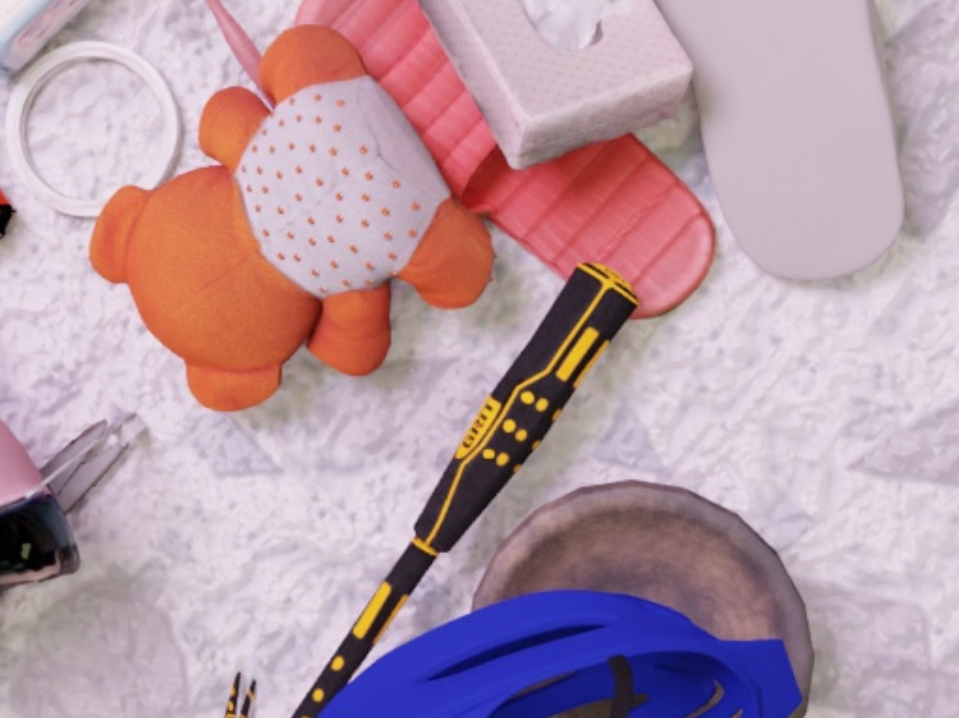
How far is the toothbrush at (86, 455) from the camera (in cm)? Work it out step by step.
Opposite edges: (50, 493), (138, 417)
Physical size parallel to the image plane ~ 5.5 cm
Size in pixels = sqrt((138 - 50)**2 + (493 - 417)**2) = 116 px
Focal length ~ 1730 px
Depth = focal length * physical size / size in pixels = 1730 * 5.5 / 116 = 82.0 cm
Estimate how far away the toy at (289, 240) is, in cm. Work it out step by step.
Opposite edges: (152, 336), (416, 130)
Physical size parallel to the image plane ~ 16.5 cm
Size in pixels = sqrt((416 - 152)**2 + (336 - 130)**2) = 335 px
Depth = focal length * physical size / size in pixels = 1730 * 16.5 / 335 = 85.2 cm
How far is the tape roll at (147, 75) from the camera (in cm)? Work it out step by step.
Opposite edges: (4, 128), (183, 128)
Physical size parallel to the image plane ~ 9.4 cm
Size in pixels = 183 - 4 = 179 px
Depth = focal length * physical size / size in pixels = 1730 * 9.4 / 179 = 90.8 cm
